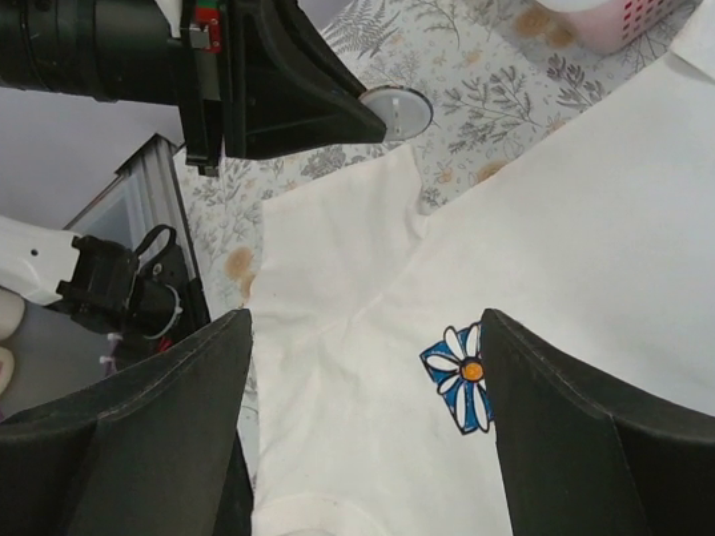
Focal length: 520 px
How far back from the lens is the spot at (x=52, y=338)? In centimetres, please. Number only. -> 75.0
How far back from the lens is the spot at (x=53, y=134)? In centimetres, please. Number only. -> 74.2
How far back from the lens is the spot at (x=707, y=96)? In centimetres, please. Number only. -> 39.2
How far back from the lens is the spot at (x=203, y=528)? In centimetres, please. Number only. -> 11.1
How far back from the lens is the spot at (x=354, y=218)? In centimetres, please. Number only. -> 53.4
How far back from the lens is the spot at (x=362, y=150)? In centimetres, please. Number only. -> 56.7
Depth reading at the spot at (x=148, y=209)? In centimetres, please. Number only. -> 74.7
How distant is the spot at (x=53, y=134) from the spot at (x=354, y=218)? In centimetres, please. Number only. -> 49.6
